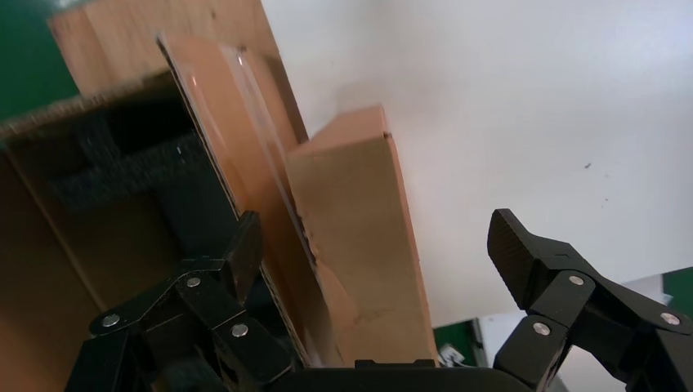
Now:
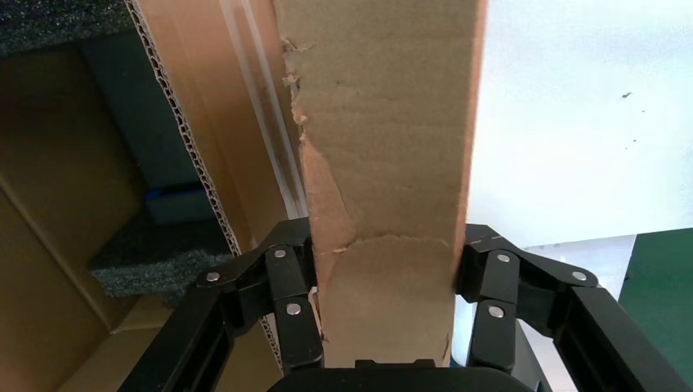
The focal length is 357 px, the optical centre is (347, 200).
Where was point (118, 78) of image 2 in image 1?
[176, 203]
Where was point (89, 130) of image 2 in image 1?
[154, 247]
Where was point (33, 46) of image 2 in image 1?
[125, 195]
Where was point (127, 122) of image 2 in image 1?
[182, 236]
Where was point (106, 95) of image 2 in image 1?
[167, 217]
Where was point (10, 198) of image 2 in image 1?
[100, 313]
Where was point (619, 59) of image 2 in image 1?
[571, 140]
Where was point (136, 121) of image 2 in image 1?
[190, 234]
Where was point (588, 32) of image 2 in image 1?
[541, 125]
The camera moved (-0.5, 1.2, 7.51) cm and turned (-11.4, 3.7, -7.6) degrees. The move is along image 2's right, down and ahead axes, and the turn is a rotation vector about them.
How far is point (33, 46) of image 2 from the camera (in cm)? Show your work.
In image 1: (125, 195)
Lens distortion: small
With the camera's turn undone = (125, 195) rotated by (11.4, -3.7, 7.6) degrees = (91, 87)
Disparity in x = 91 - 33 = 58 px
Pixels from centre = 91 - 347 = -256 px
Depth = (focal length * move right - pixels from centre * move ahead) / disparity = (357 * (-0.5) - (-256) * 7.51) / 58 = (-178.5 - (-1922.56)) / 58 = 1744.06 / 58 = 30.1 cm
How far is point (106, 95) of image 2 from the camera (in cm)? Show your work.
In image 1: (167, 217)
Lens distortion: small
With the camera's turn undone = (167, 217) rotated by (11.4, -3.7, 7.6) degrees = (138, 118)
Disparity in x = 138 - 106 = 32 px
Pixels from centre = 138 - 347 = -209 px
Depth = (focal length * move right - pixels from centre * move ahead) / disparity = (357 * (-0.5) - (-209) * 7.51) / 32 = (-178.5 - (-1569.59)) / 32 = 1391.09 / 32 = 43.5 cm
